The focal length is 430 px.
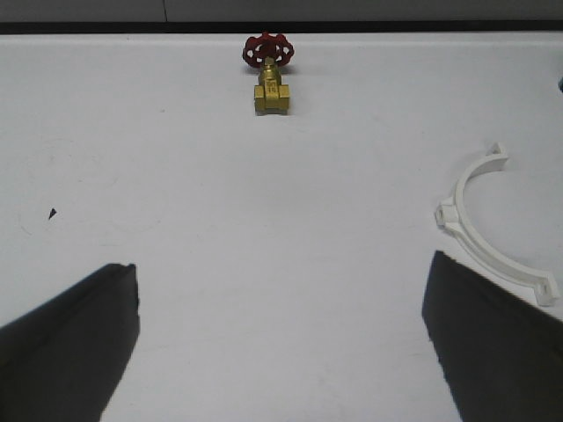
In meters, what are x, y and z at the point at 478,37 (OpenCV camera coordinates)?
(0.232, -0.183, 0.515)

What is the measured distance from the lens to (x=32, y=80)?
0.436 meters

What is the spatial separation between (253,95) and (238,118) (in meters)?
0.035

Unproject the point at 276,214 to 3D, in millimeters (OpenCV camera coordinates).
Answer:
(-5, 19, 368)

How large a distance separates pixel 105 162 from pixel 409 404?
0.311 meters

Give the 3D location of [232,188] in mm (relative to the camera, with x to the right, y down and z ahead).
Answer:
(-44, -3, 379)

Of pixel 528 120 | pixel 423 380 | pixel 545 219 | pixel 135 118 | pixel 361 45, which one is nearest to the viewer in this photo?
pixel 423 380

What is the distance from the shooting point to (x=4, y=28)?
1.549 feet

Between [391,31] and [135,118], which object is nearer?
[135,118]

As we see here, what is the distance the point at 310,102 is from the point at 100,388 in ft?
1.271

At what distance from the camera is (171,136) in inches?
16.03

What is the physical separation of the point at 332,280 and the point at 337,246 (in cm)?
3.0

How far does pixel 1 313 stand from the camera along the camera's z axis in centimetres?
30.8

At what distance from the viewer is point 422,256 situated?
35.3 centimetres

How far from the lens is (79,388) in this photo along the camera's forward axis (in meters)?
0.077

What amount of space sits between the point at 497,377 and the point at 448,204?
0.313 meters

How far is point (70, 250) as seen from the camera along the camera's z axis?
0.338m

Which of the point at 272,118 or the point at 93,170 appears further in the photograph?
the point at 272,118

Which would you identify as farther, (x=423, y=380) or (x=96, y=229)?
(x=96, y=229)

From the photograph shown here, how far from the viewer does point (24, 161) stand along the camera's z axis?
1.251 ft

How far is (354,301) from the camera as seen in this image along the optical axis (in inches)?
12.95

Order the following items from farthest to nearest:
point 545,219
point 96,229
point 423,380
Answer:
1. point 545,219
2. point 96,229
3. point 423,380

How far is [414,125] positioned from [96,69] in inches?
13.03
